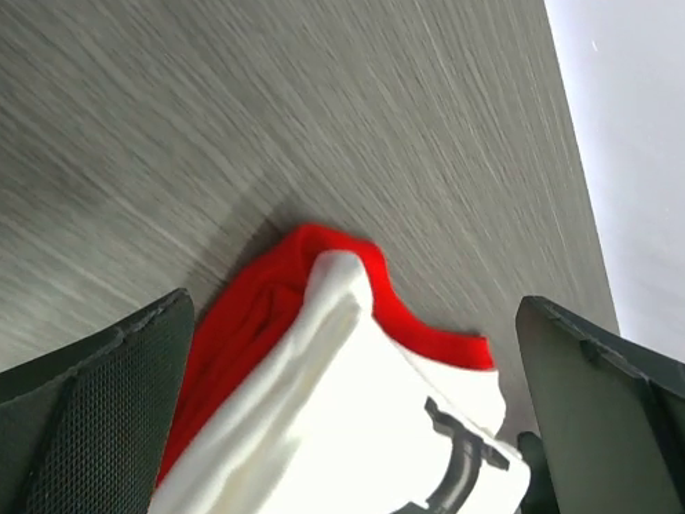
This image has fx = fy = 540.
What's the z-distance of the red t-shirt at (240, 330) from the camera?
0.20 m.
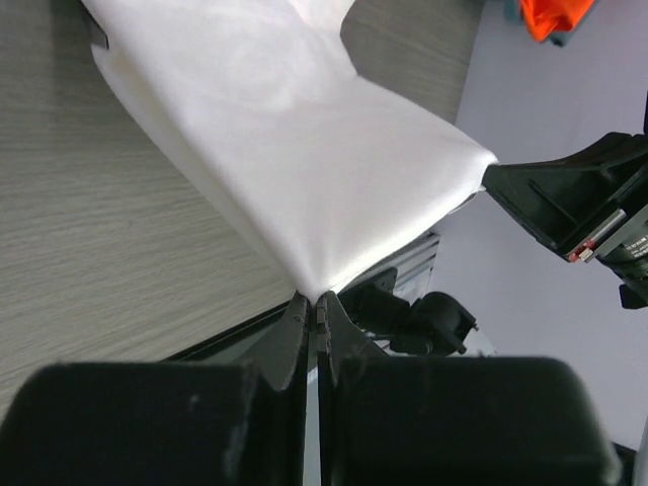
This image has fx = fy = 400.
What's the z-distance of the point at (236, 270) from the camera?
0.35 m.
